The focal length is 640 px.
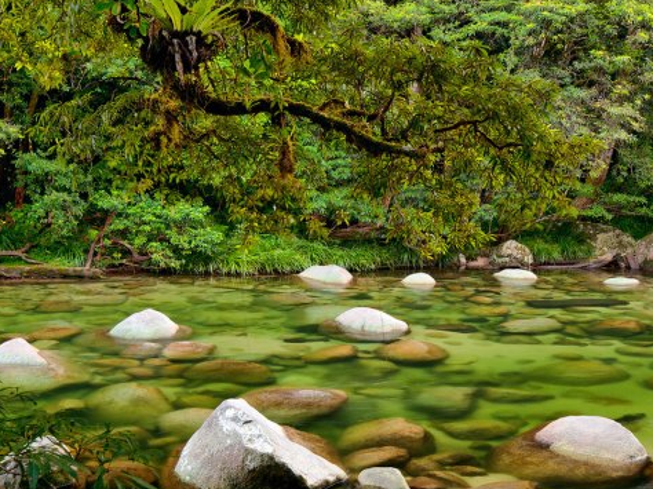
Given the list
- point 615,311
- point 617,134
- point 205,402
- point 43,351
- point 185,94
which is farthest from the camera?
point 617,134

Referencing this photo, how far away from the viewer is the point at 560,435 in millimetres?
3682

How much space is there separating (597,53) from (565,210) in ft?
40.3

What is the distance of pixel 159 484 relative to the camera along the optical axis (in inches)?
127

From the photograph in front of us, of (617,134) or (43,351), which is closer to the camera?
(43,351)

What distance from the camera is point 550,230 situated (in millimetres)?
16640

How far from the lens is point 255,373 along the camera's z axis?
539 cm

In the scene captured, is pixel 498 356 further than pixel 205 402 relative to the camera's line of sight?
Yes

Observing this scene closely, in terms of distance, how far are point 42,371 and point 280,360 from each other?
2.01 metres

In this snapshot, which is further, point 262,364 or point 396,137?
point 262,364

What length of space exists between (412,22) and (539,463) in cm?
1278

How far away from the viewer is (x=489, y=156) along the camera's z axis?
10.1ft

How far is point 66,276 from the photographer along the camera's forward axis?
11520 mm

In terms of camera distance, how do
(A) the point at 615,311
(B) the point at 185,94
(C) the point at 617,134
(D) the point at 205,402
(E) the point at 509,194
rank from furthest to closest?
(C) the point at 617,134 → (A) the point at 615,311 → (D) the point at 205,402 → (E) the point at 509,194 → (B) the point at 185,94

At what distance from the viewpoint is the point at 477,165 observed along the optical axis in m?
3.24

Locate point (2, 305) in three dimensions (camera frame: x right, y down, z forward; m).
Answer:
(-4.31, 0.81, 8.67)

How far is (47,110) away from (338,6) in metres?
1.67

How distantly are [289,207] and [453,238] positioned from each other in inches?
35.0

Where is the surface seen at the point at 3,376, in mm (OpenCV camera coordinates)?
(-2487, 1022, 4991)

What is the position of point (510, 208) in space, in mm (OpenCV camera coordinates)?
(953, -184, 3321)

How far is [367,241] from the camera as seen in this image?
49.2 feet

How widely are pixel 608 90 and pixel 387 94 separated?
13.4m

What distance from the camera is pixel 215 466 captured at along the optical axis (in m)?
3.12
